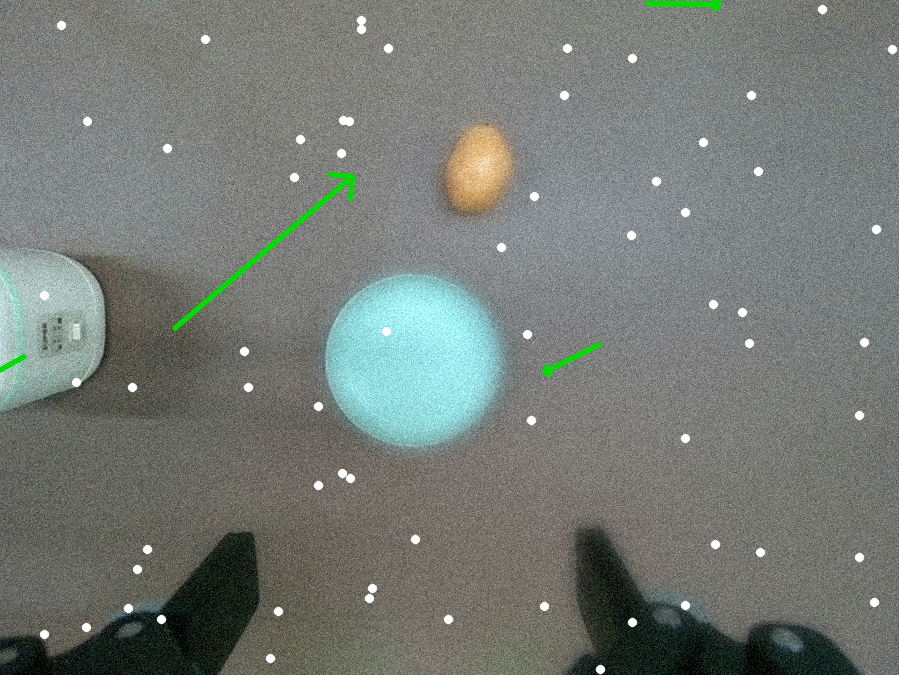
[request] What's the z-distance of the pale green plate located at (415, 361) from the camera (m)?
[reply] Somewhere near 0.626 meters.
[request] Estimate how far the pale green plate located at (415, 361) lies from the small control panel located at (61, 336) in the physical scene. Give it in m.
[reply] Somewhere around 0.362 meters.
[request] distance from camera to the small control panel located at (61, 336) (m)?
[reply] That's 0.539 meters.
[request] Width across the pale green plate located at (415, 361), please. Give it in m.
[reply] About 0.198 meters.
